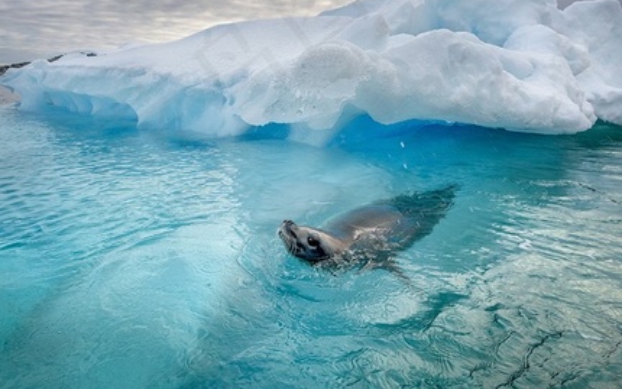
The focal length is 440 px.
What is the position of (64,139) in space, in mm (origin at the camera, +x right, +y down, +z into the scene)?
(-8284, -1848, 14022)

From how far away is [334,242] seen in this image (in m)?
5.22

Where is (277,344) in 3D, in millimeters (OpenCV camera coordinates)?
(-287, 1185, 3558)

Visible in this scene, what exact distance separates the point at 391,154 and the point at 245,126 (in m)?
5.03

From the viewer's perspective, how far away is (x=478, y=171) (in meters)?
9.50

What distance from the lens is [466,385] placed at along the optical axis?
3136 millimetres

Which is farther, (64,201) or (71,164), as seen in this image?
(71,164)

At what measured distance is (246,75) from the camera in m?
12.6

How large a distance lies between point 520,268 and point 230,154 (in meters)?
8.21

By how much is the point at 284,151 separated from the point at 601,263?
8.06m

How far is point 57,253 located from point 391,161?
24.9ft

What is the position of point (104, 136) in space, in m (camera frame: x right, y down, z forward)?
(-7.36, -2.07, 15.00)

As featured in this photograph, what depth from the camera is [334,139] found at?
43.3 feet

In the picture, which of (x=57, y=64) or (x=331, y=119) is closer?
(x=331, y=119)

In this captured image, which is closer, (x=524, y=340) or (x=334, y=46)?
(x=524, y=340)

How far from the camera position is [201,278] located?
4588mm

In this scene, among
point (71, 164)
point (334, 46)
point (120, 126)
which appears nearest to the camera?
point (334, 46)

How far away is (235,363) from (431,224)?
3785mm

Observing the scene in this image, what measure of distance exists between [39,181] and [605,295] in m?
9.22

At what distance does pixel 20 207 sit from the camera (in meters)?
6.78

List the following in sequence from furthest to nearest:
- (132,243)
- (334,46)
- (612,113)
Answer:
(612,113)
(334,46)
(132,243)

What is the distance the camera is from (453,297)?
432 cm

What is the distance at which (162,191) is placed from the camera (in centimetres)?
788
